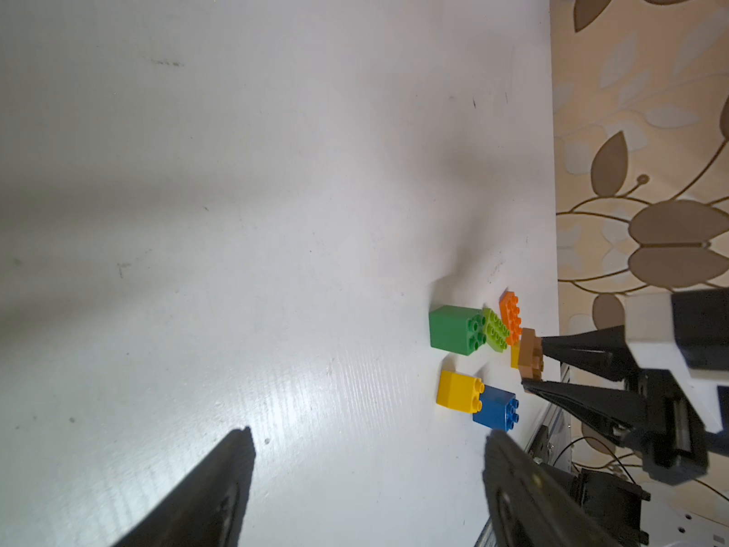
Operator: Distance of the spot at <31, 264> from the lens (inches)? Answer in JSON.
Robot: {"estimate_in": 4.3}
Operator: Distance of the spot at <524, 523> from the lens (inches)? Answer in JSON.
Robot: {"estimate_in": 2.8}
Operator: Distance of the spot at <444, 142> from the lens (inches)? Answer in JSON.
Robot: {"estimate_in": 11.7}
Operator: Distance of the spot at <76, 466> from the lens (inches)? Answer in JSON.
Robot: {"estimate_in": 4.7}
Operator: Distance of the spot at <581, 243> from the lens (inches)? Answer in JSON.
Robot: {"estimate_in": 25.2}
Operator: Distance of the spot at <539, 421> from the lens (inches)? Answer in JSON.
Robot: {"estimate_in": 21.5}
